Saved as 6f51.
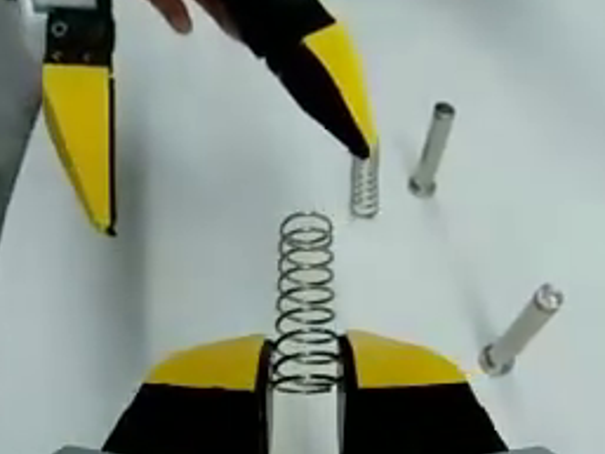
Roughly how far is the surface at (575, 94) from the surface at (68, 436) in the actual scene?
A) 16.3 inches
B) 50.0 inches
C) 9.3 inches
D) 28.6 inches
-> A)
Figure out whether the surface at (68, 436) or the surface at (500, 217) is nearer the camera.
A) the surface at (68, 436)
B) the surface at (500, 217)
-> A)
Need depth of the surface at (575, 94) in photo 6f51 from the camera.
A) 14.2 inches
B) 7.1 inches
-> A)
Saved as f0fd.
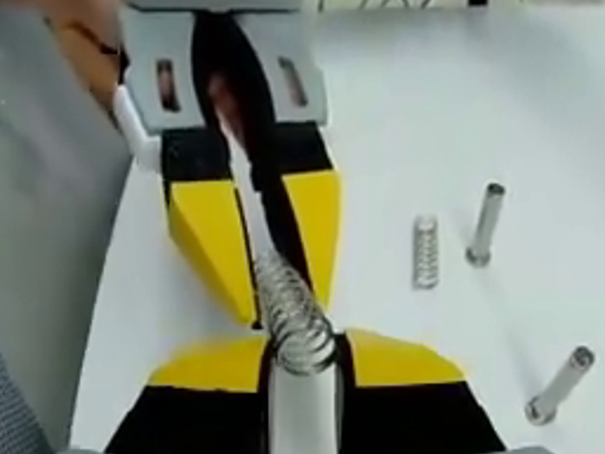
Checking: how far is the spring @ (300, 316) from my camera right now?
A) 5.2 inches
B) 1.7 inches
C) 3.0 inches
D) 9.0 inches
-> A)
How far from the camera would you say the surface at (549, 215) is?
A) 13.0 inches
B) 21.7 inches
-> A)
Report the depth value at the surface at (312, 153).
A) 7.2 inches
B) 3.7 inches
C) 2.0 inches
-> A)
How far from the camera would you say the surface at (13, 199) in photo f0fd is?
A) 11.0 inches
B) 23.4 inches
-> A)
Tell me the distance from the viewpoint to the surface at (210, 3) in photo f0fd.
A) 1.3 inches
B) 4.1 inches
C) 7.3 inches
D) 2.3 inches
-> C)
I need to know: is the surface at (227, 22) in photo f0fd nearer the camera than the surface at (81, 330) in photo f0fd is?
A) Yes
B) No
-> A)
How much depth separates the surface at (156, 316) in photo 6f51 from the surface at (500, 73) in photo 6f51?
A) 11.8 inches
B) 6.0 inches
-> B)
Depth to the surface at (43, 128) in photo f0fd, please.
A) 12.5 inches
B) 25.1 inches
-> A)
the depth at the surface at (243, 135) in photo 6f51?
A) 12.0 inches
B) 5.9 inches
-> A)
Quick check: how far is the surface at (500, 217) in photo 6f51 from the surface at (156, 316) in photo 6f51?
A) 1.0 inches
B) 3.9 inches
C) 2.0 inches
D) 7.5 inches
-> D)
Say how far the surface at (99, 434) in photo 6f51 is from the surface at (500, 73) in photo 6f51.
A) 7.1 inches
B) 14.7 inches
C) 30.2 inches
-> B)
